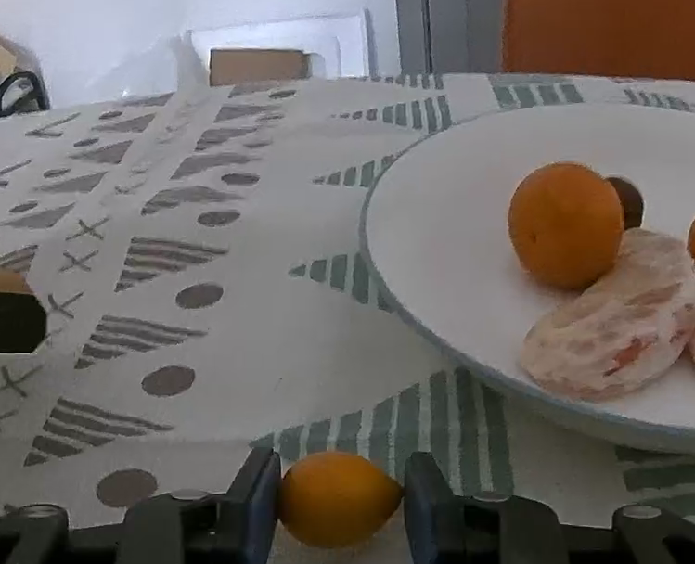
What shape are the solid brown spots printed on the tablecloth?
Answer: The solid brown spots are oval.
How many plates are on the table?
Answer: One
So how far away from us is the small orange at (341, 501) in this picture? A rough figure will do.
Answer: Somewhere near 5 in.
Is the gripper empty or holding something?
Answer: Holding something
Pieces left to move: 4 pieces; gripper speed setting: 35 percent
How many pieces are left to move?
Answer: There are 4 pieces left to move.
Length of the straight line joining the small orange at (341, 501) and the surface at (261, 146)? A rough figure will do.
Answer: 11 in
